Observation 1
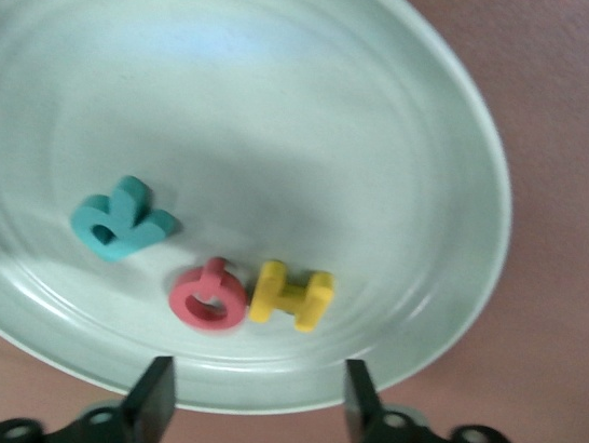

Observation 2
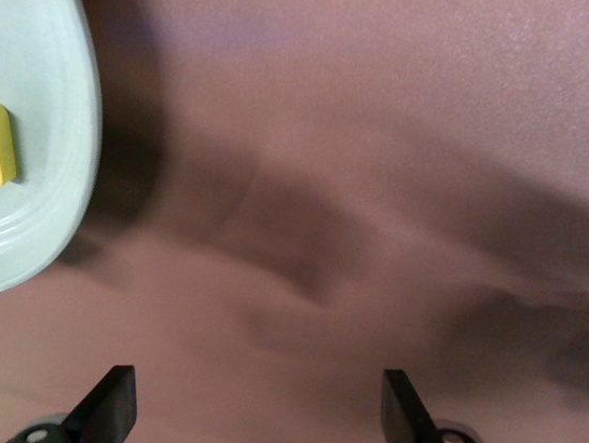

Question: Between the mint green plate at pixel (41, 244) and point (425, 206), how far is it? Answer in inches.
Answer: 6.1

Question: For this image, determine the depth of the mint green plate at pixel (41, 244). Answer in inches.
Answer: 6.6

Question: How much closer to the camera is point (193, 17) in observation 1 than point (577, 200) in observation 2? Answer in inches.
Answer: 1.8

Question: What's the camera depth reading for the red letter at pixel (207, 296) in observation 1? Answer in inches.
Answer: 6.8

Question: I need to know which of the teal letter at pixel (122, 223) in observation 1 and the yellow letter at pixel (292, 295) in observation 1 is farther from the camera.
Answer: yellow letter

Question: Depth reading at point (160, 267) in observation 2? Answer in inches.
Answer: 7.3

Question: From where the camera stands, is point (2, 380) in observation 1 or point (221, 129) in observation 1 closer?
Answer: point (221, 129) in observation 1

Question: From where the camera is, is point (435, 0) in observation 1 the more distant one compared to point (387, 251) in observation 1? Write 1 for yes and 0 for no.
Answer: 0

